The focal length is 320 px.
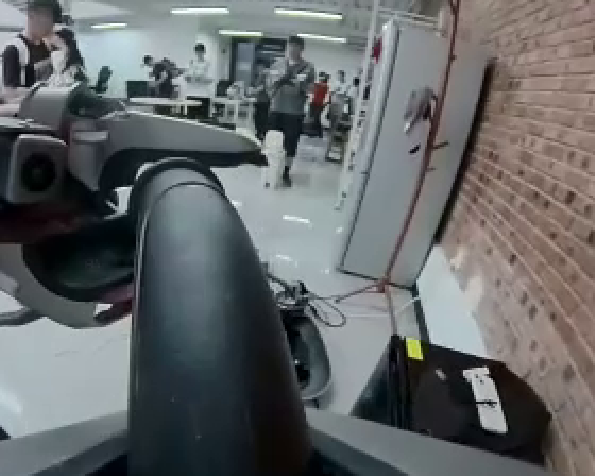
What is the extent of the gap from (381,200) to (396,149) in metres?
0.30

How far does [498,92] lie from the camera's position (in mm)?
1479

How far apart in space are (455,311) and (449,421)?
94.4 cm

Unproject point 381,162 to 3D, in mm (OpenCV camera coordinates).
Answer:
(477, -419, 1811)

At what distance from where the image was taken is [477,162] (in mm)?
1634

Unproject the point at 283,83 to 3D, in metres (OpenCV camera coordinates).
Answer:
(-0.103, -1.665, 3.313)

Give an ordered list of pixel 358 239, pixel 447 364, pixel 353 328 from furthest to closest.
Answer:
1. pixel 358 239
2. pixel 353 328
3. pixel 447 364

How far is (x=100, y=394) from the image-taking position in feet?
3.01

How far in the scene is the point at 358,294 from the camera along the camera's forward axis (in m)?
1.94

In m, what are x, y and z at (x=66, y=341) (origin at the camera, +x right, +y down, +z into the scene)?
(-0.929, 0.433, 1.060)

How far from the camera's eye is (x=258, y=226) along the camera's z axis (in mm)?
2520

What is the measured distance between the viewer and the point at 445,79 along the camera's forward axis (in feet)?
4.26

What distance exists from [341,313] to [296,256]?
0.60 meters

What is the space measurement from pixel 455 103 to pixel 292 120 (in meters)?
2.16

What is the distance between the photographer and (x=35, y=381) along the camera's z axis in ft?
2.79

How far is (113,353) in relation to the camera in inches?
42.92

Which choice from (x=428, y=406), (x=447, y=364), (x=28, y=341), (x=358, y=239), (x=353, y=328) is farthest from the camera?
(x=358, y=239)

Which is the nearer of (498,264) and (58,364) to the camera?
(58,364)

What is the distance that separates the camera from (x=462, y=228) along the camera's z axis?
1.67m

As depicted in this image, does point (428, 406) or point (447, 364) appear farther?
point (447, 364)

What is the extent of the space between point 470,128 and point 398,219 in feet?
2.22

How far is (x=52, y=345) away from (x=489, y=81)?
2.47m
